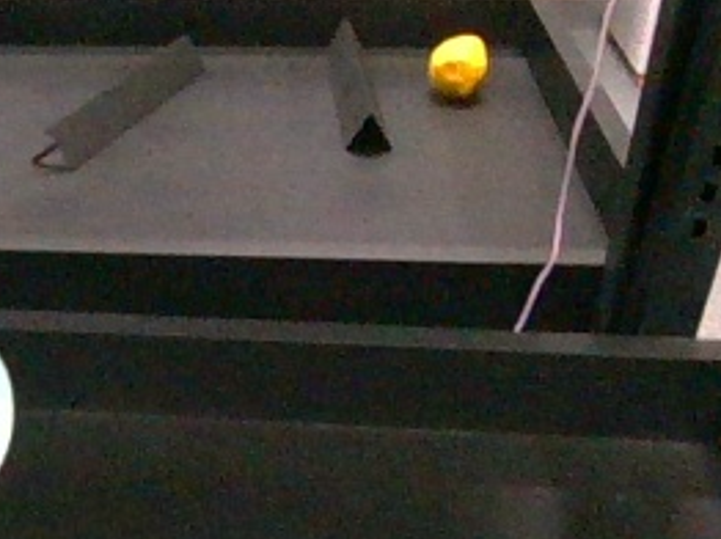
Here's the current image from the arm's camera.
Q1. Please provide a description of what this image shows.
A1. The image shows a grey shelf in a dark frame holding a rounded yellow object and two long, grey angular pieces, with a pale cord hanging at the right.

Q2. Guess how far the small yellow fruit seen at (460, 67) is from the lens. No need to be exact. Write numbers in words.
A2. One thousand three hundred seventy-seven millimetres

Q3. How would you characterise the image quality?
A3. Dim, grainy and slightly blurry.

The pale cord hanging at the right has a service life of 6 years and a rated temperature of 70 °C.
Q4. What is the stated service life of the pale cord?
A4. 6 years.

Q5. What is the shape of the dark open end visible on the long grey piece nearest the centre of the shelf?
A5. Roughly triangular.

